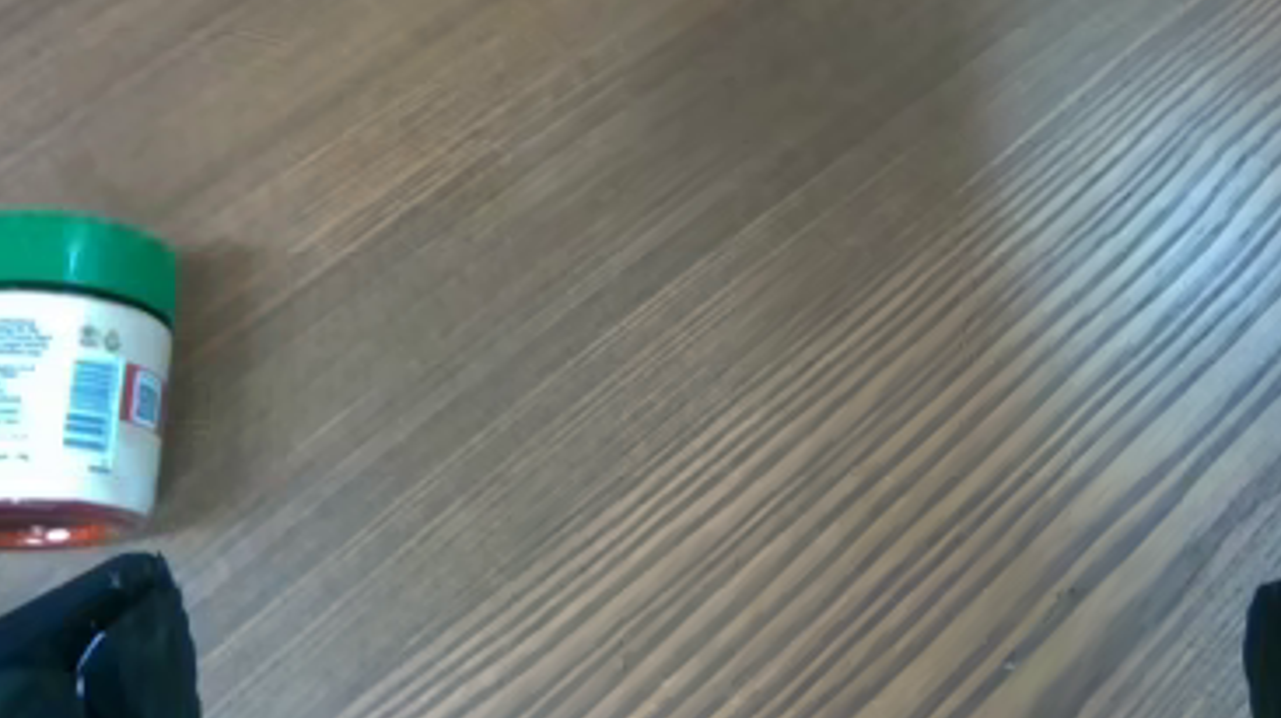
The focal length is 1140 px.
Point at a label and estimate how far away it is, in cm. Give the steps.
Pixel: (29, 387)
Opposite edges: (22, 292), (22, 499)
Apparent size = 499 - 292 = 207 px
Actual size ≈ 5.5 cm
Depth = focal length * actual size / apparent size = 1140 * 5.5 / 207 = 30.3 cm
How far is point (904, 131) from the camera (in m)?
0.426
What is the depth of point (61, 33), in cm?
41.5
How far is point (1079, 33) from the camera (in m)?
0.451
